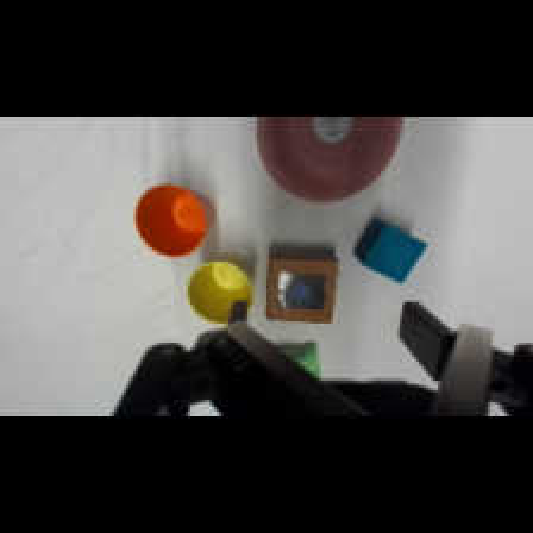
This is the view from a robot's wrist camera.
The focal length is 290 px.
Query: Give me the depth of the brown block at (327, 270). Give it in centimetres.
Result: About 36.2cm.
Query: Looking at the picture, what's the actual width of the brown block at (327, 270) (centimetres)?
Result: It's about 8.6cm across.
